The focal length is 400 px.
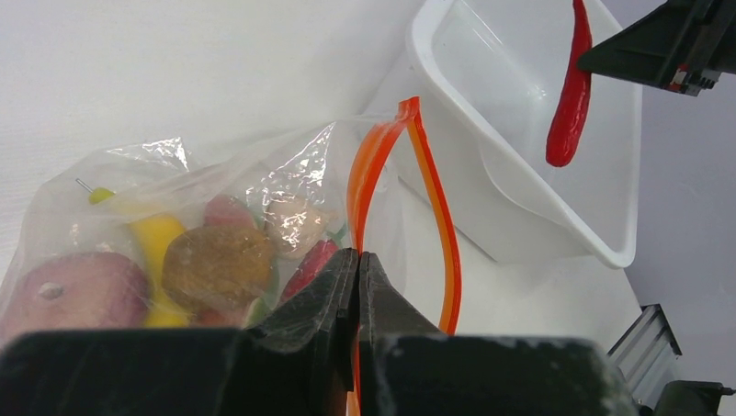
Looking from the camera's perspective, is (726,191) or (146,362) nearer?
(146,362)

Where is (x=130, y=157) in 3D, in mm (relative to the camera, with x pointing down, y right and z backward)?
(-39, -182, -304)

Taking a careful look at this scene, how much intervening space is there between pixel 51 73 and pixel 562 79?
680 mm

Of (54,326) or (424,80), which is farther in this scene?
(424,80)

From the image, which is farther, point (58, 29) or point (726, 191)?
point (726, 191)

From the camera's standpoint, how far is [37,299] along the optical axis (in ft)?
0.728

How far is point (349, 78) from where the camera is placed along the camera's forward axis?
456mm

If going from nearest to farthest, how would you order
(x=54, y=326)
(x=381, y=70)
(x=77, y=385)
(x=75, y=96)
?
(x=77, y=385) < (x=54, y=326) < (x=75, y=96) < (x=381, y=70)

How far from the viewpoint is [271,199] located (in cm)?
33.9

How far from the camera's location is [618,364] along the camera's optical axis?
1.875 ft

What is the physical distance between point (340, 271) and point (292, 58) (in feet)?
1.171

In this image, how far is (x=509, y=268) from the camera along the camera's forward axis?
19.92 inches

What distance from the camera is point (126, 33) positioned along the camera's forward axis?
333mm

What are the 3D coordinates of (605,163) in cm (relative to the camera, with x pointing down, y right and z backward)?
(-5.7, 29.9, -49.7)

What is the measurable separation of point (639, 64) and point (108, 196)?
0.432 metres

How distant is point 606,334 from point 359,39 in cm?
54.7

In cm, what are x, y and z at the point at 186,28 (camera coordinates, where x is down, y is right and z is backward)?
(-16.3, -16.6, -36.4)

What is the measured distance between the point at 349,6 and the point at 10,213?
0.403 meters

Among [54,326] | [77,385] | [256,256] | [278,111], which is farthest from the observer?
[278,111]

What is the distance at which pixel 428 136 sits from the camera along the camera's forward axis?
14.33 inches

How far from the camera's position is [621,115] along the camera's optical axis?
531 millimetres

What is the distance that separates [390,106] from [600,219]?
270 millimetres

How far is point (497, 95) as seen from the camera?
61.0 centimetres
